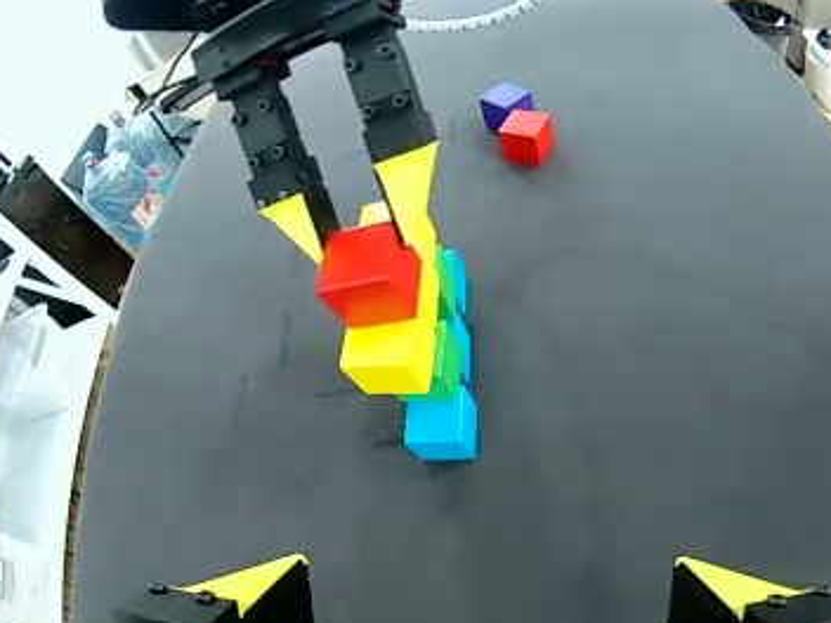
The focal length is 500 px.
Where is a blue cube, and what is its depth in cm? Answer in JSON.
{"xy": [442, 425], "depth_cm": 24.1}
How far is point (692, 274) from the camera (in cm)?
28.3
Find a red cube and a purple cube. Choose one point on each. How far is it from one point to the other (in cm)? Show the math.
Red cube: at (367, 272), depth ≈ 17.6 cm
Purple cube: at (504, 95), depth ≈ 34.6 cm
Gap across the image ≈ 19.5 cm
Depth gap = 34.6 − 17.6 = 17.0 cm
Total distance = √(gap across the image² + depth gap²) = √(19.5² + 17.0²) = 25.9 cm
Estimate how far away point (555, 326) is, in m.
0.287
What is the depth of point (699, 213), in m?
0.301
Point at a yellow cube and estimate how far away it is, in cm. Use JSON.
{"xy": [388, 359], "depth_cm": 19.4}
